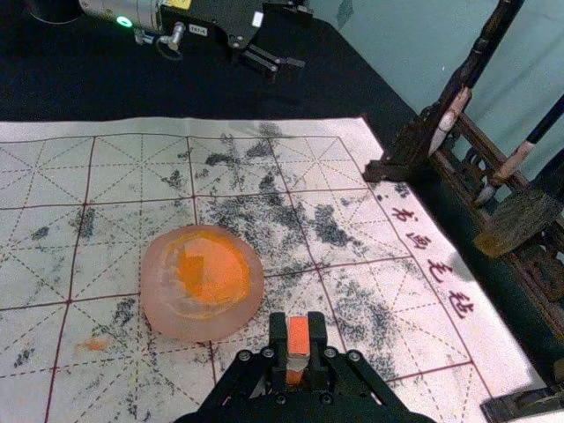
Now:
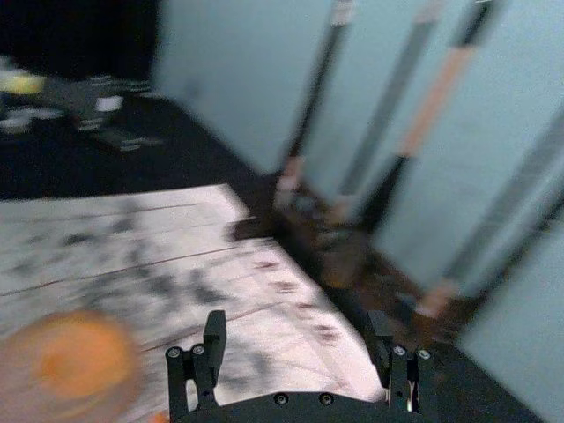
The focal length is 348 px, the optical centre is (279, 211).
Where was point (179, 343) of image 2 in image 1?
[300, 276]
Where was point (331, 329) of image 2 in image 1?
[463, 298]
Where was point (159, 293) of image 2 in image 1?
[289, 222]
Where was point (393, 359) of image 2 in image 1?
on the gripper
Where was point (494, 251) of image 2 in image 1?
out of view
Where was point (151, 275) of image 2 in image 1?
[283, 203]
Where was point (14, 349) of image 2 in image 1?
[163, 249]
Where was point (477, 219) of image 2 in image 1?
out of view
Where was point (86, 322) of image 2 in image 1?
[220, 238]
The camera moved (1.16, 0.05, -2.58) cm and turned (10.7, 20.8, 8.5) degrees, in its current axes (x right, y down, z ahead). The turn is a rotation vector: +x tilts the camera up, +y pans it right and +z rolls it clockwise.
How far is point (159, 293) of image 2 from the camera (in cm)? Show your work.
In image 1: (289, 222)
Lens distortion: small
Without the rotation = (289, 222) rotated by (-10.7, -20.8, -8.5) degrees = (164, 300)
Disparity in y = 300 - 293 = 7 px, too small to triangulate
Depth by eye ≈ 34.5 cm
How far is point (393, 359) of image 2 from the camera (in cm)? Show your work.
In image 1: it moves with the camera, so can't triangulate
Depth by eye ≈ 13.5 cm
